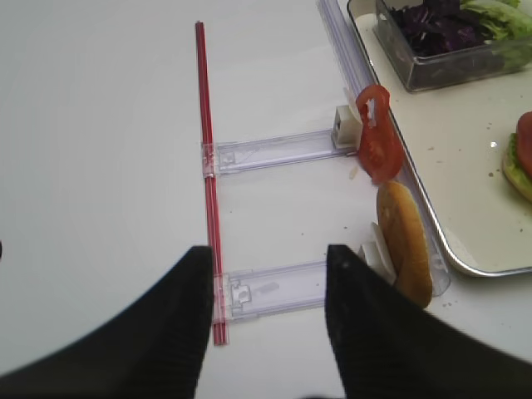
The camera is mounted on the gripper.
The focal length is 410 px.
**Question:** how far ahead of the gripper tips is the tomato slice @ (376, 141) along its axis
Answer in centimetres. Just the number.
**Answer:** 26.0

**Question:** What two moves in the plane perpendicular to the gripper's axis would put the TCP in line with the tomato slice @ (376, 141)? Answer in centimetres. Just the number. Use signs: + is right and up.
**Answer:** [+10.3, -3.4]

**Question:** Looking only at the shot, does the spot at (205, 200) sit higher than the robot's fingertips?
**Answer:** yes

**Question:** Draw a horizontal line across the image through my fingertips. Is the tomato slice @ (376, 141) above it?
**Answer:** yes

